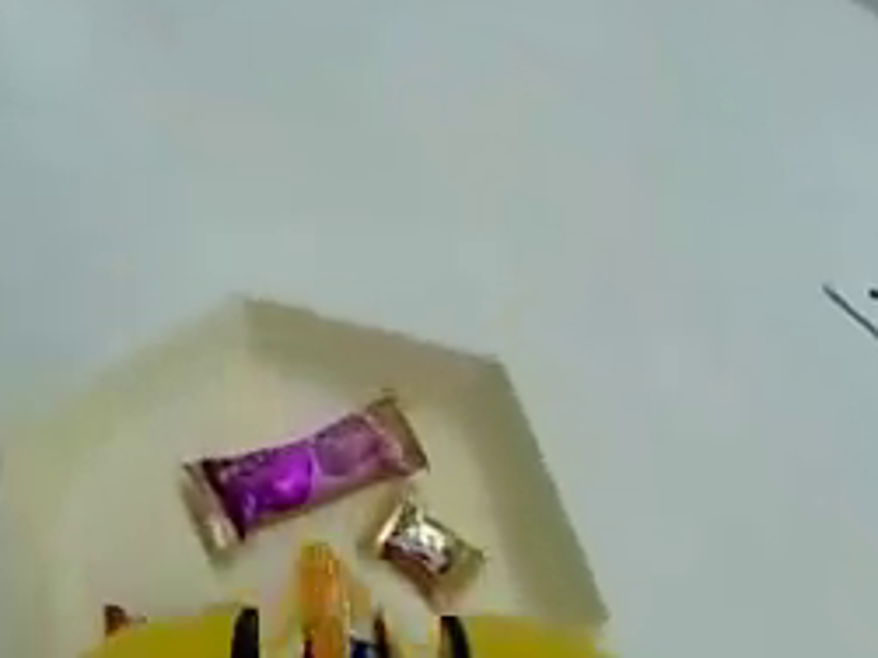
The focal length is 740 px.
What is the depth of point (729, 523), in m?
0.267
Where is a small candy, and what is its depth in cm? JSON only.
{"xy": [236, 491], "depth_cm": 25.3}
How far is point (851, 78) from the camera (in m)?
0.583
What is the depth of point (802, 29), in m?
0.655
